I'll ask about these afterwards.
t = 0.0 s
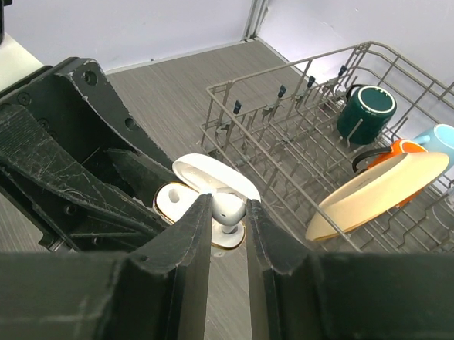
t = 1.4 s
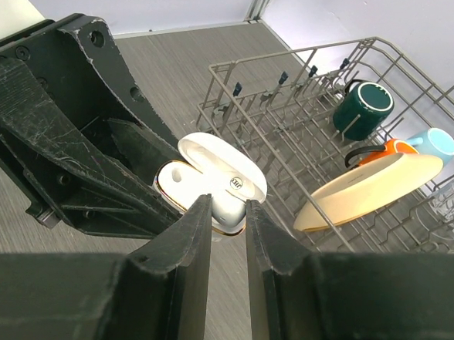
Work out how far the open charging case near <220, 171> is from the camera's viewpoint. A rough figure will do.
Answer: about 16 cm
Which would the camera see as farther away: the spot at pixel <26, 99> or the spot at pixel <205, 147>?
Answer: the spot at pixel <205, 147>
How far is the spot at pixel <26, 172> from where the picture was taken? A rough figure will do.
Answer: about 15 cm
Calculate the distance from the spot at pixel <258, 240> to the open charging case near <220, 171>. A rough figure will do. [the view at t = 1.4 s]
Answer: about 7 cm
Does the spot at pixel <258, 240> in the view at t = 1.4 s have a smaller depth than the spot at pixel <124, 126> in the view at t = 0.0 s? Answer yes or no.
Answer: yes
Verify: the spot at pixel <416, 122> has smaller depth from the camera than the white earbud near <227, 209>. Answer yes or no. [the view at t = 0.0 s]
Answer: no
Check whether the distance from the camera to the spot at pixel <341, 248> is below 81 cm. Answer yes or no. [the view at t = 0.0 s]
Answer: yes
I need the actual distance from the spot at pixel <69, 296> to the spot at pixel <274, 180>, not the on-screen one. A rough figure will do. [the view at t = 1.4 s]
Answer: about 49 cm
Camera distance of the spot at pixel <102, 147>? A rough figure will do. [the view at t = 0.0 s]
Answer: about 19 cm
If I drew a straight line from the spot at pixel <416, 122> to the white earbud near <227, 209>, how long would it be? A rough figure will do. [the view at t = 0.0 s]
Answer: about 65 cm
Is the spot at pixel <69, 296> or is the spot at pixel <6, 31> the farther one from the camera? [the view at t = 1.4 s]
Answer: the spot at pixel <6, 31>
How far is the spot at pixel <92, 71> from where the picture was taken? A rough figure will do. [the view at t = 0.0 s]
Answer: about 16 cm
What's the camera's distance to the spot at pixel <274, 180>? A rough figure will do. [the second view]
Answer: about 52 cm
